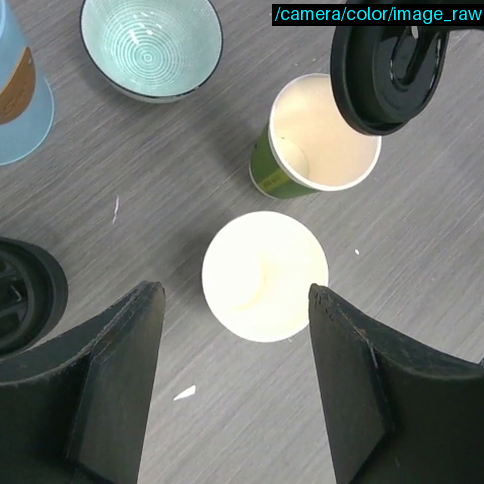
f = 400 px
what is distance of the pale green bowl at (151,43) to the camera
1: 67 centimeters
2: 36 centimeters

2

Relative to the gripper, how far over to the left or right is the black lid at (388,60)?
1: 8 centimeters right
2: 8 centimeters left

1

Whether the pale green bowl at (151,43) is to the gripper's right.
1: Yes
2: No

2

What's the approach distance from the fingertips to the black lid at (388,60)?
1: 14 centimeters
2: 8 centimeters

1

